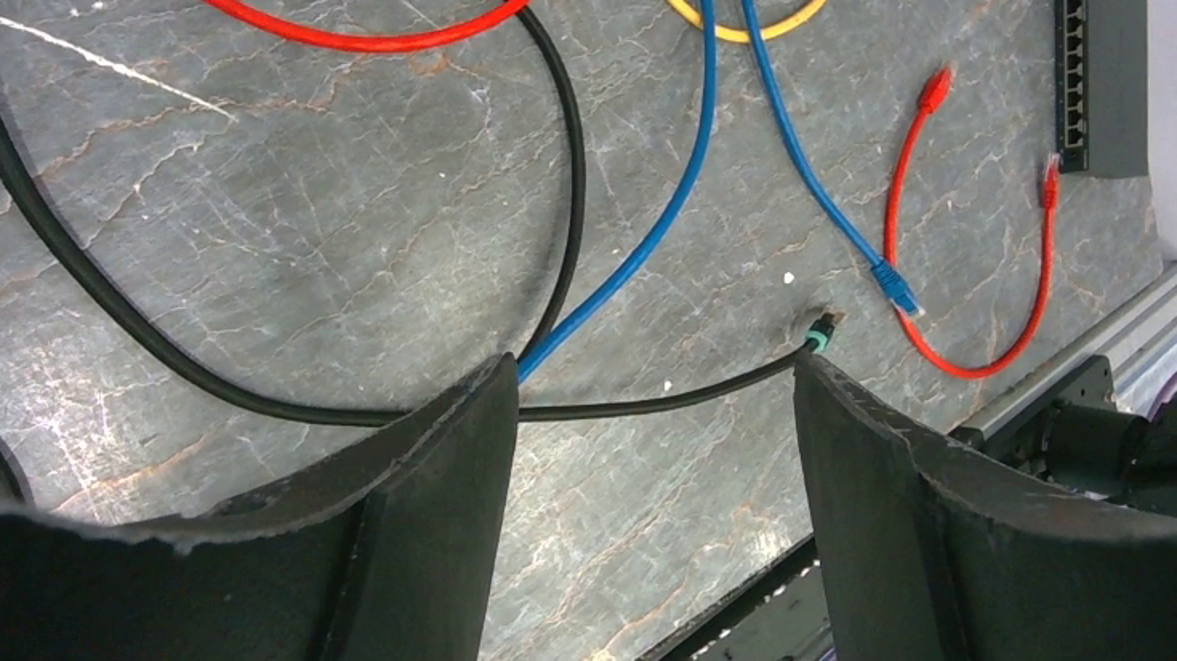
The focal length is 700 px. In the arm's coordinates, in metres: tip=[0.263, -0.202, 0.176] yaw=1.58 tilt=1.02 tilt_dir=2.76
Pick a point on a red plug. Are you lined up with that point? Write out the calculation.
Red plug: at (940, 82)
Going straight down, the gripper lands at: (448, 338)
Error right in the image ≈ 0.316 m
Error up in the image ≈ 0.160 m
Image right, in the arm's axes = (cos(yaw), sin(yaw)) = (cos(1.58), sin(1.58)) = (-0.009, 1.000)
Image up, in the arm's axes = (-sin(yaw), cos(yaw)) = (-1.000, -0.009)
Move = error right × image right + error up × image up = 0.316 × (-0.009, 1.000) + 0.160 × (-1.000, -0.009) = (-0.163, 0.315) m
Goal = tip + move = (0.263, -0.202) + (-0.163, 0.315) = (0.100, 0.113) m
Length of the move = √((-0.163)² + 0.315²) = 0.355 m
Lined up (within 0.02 m)? 0.355 ≥ 0.02, so no
